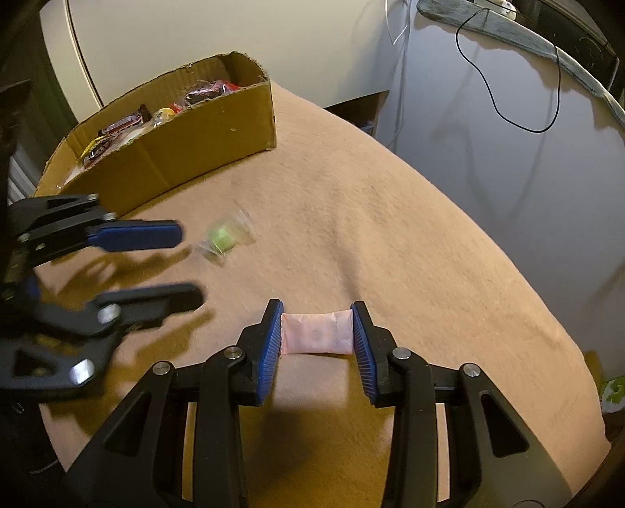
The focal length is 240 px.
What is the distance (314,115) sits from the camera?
0.720 ft

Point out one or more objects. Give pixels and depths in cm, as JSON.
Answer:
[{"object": "cardboard box", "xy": [203, 129], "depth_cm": 14.6}]

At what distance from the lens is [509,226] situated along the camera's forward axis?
0.45 m

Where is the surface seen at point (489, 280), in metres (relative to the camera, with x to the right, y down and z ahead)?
(0.120, 0.022, 0.131)

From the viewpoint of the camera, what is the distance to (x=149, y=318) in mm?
83

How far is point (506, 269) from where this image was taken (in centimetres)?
13.5

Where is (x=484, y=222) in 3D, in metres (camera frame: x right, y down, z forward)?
(0.452, -0.070, 0.517)

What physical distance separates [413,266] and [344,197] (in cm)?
6.6

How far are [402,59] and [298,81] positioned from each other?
29.5 centimetres

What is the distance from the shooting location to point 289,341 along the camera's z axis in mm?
117

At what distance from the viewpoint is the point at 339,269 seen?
139 mm

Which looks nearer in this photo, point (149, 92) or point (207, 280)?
point (207, 280)

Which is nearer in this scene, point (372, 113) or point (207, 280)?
point (207, 280)

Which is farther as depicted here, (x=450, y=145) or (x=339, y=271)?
(x=450, y=145)

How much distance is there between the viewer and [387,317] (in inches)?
4.91

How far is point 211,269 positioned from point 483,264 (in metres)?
0.18

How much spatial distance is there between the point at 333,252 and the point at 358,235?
0.02 meters

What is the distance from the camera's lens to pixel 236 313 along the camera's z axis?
0.13 m
